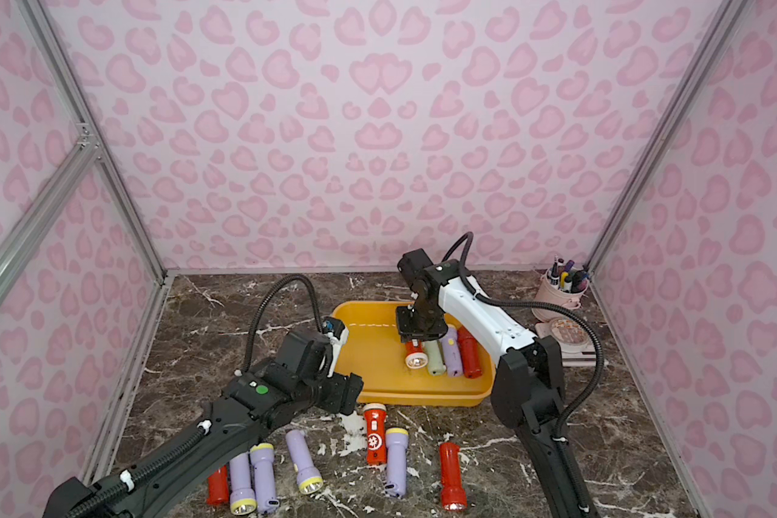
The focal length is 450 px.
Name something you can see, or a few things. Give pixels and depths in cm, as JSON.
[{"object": "purple flashlight", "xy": [396, 438], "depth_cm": 89.4}, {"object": "pens in cup", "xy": [563, 276], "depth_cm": 102.2}]
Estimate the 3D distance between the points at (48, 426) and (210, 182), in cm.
60.6
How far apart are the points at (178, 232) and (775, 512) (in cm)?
133.6
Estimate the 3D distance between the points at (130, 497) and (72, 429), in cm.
59.5
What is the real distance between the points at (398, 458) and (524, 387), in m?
0.32
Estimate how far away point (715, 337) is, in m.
0.87
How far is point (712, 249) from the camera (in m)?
0.87
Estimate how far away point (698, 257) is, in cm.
90.9
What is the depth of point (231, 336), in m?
1.10
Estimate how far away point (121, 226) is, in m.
1.10
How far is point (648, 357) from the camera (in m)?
1.06
